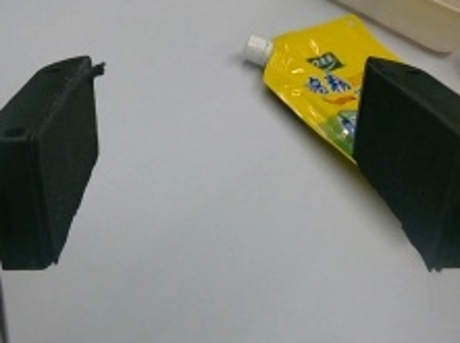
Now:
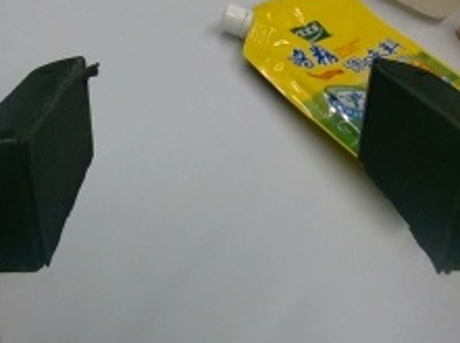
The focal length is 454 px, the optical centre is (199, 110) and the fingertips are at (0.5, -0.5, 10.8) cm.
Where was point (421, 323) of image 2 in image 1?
[424, 329]
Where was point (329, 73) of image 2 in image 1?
[343, 99]
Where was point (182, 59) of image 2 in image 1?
[206, 84]
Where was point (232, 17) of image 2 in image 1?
[253, 47]
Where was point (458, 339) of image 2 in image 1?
out of view
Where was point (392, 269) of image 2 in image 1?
[398, 278]
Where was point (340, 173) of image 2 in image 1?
[352, 189]
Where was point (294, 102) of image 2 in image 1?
[310, 124]
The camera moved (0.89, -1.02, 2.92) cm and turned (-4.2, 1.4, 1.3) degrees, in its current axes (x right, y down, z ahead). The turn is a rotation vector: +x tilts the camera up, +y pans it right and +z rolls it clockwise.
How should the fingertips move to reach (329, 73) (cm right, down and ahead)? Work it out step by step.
In image 1: (343, 99)
Lens distortion: small
Corrected for the turn = (343, 99) rotated by (4.2, -1.4, -1.3) degrees = (331, 63)
Disparity in y = 63 − 73 = -10 px
Pixels from centre = 63 − 110 = -47 px
Depth = (focal length × move down − pixels from centre × move ahead) / disparity = (454 × (-1.02) − (-47) × 2.92) / (-10) = (-463.08 − (-137.24)) / (-10) = -325.84 / (-10) = 32.6 cm
Right of the camera = (x − centre x) × depth / focal length = (329 − 199) × 32.6 / 454 = 9.3 cm
Down from the camera = (y − centre y) × depth / focal length = (73 − 110) × 32.6 / 454 = -2.7 cm
Offset = (right, down, depth) − fingertips = (9.3, -2.7, 32.6) − (0.5, -0.5, 10.8) = (8.8, -2.2, 21.8) cm
Would closing now pinch that exact spot? no
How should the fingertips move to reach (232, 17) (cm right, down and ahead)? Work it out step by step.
In image 1: (253, 47)
Lens distortion: small
Corrected for the turn = (253, 47) rotated by (4.2, -1.4, -1.3) degrees = (241, 12)
Disparity in x = 241 − 232 = 9 px, too small to triangulate
Depth by eye ≈ 33.6 cm
Right of the camera = (x − centre x) × depth / focal length = (232 − 199) × 33.6 / 454 = 2.4 cm
Down from the camera = (y − centre y) × depth / focal length = (17 − 110) × 33.6 / 454 = -6.9 cm
Offset = (right, down, depth) − fingertips = (2.4, -6.9, 33.6) − (0.5, -0.5, 10.8) = (1.9, -6.4, 22.8) cm
Would closing now pinch that exact spot? no
